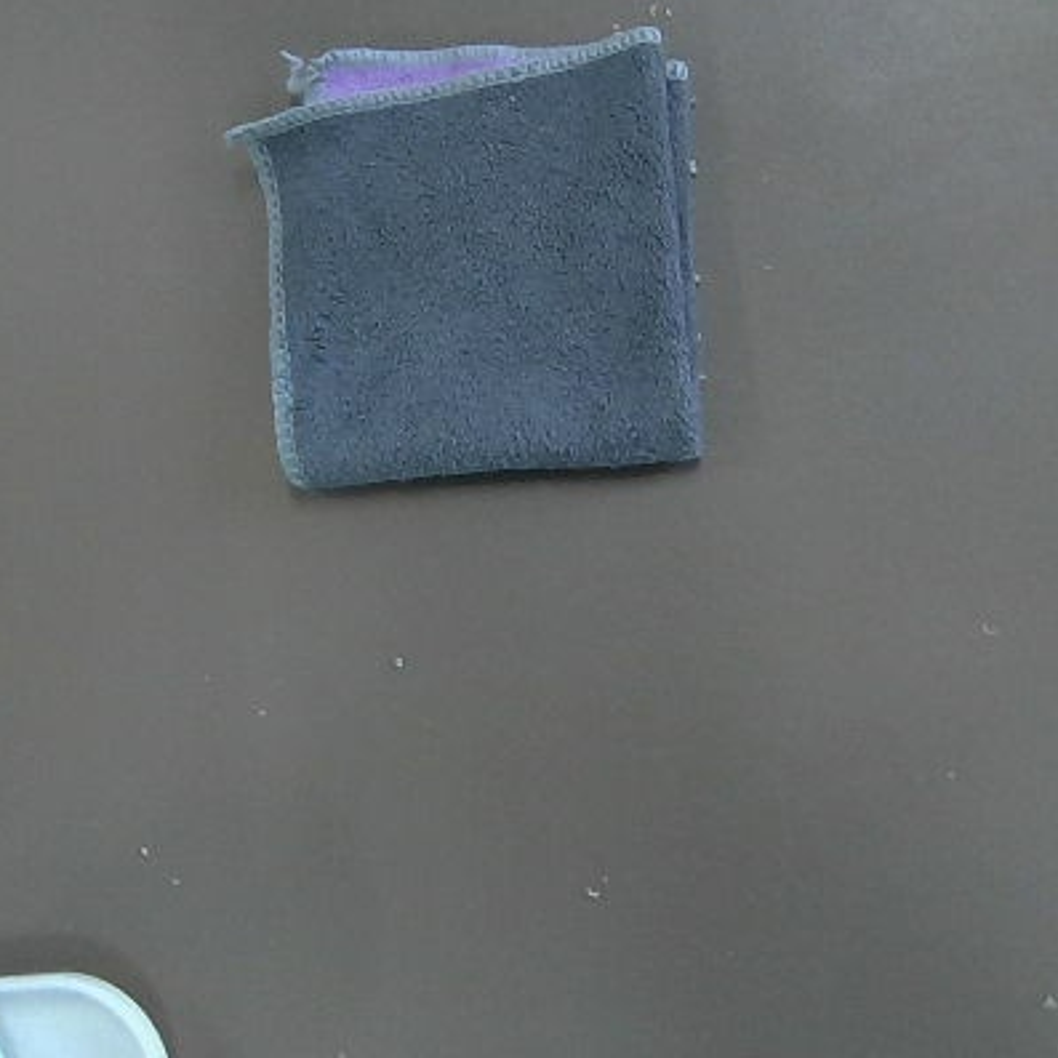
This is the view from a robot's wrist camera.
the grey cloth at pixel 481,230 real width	12.6cm.
